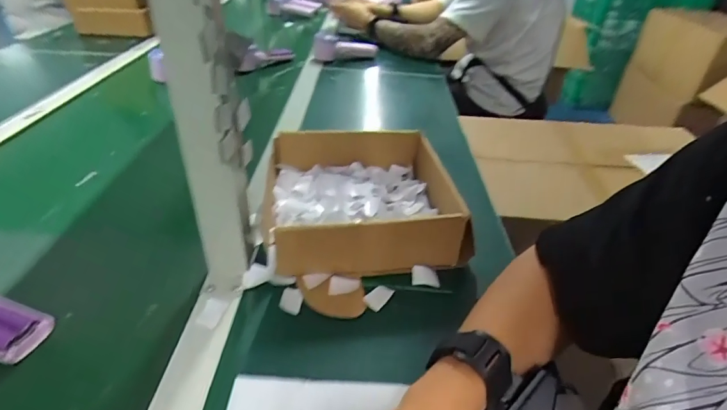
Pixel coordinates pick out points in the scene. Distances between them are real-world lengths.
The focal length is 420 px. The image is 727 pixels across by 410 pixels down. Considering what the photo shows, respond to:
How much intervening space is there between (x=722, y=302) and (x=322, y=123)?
107.0 centimetres

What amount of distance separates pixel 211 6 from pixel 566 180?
0.734m

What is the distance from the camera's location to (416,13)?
4.814 feet

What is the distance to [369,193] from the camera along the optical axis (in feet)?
1.769

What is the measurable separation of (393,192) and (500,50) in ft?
2.891

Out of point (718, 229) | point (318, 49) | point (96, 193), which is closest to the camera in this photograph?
point (718, 229)

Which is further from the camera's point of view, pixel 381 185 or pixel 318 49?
pixel 318 49

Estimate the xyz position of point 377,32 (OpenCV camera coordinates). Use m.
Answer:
(0.043, -0.513, 1.253)

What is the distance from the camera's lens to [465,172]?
2.108ft

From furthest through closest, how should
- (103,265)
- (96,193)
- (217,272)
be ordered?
(96,193) > (103,265) > (217,272)

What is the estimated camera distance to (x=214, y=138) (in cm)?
33.4

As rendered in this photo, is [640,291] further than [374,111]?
No

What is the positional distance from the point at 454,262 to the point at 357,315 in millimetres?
128

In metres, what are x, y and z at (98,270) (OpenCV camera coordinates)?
(-0.316, 0.078, 0.500)

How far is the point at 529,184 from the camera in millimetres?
836

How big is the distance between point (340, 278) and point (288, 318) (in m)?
0.069

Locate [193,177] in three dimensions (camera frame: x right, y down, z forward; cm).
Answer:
(-14.9, -2.4, 36.9)

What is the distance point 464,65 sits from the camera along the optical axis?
1341 mm

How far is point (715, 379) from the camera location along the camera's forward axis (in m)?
0.207

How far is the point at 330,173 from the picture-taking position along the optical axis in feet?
1.865

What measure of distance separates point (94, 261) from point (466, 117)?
2.508 feet

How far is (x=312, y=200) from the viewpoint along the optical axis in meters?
0.508

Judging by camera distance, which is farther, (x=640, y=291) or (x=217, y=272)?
(x=217, y=272)
